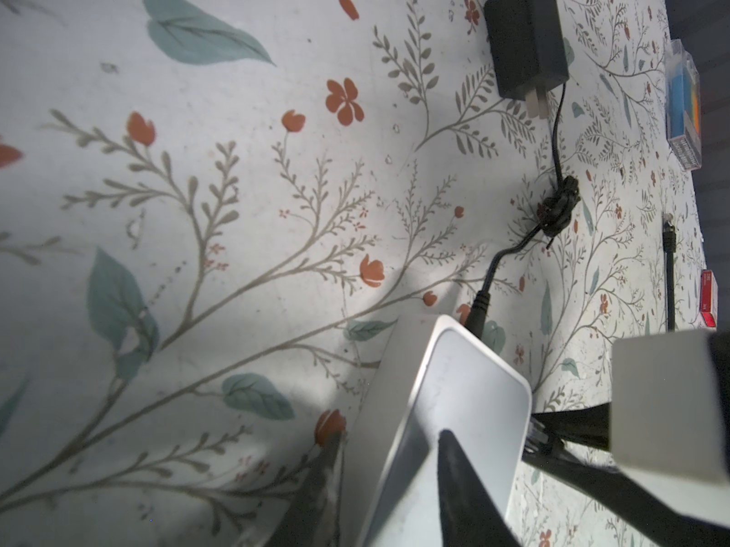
depth to the surface at x=42, y=391: 7 cm
the surface at x=638, y=356 distance to camera: 7 cm
the surface at x=197, y=305 distance from viewpoint: 9 cm
farther item, the surface at x=206, y=500 vs the surface at x=696, y=209: the surface at x=696, y=209
the surface at x=48, y=487 depth value: 7 cm
the surface at x=269, y=301 distance to camera: 10 cm
